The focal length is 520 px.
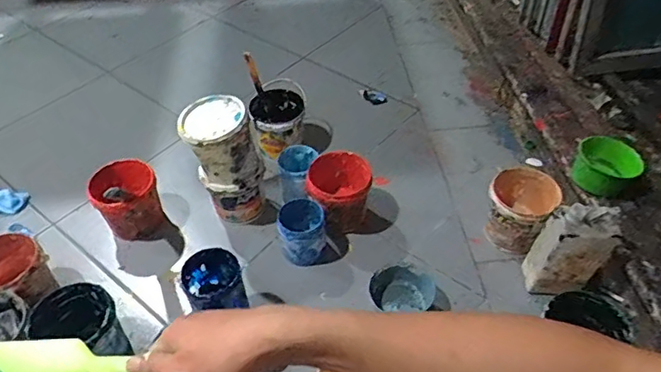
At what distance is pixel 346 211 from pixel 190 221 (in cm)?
33.2

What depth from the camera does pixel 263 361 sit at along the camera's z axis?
1.229 ft

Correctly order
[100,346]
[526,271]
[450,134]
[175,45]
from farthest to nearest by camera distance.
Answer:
[175,45] > [450,134] > [526,271] > [100,346]

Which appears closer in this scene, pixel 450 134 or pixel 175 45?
pixel 450 134

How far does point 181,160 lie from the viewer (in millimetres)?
1231

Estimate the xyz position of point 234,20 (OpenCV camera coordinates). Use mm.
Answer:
(-325, -562, 1752)

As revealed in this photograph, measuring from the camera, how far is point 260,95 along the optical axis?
3.848 ft

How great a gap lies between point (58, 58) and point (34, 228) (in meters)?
0.699

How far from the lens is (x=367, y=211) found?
107.6 cm

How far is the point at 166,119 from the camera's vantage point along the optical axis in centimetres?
128.6

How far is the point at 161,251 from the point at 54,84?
76.8 cm

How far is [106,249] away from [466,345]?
88.6 cm

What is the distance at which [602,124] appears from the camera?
1.135 metres

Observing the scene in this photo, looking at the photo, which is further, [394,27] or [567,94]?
[394,27]

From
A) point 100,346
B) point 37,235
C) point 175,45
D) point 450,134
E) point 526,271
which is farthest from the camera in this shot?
point 175,45

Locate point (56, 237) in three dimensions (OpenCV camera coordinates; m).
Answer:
(-0.571, 0.107, 1.080)

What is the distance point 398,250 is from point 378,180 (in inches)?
8.14

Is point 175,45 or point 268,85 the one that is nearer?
point 268,85

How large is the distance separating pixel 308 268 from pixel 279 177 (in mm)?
212

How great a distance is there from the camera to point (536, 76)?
121.3cm

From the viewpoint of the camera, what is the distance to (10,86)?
1.482 m

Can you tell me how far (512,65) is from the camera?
1248 mm

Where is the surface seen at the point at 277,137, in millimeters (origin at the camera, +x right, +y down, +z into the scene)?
(-119, -108, 1155)
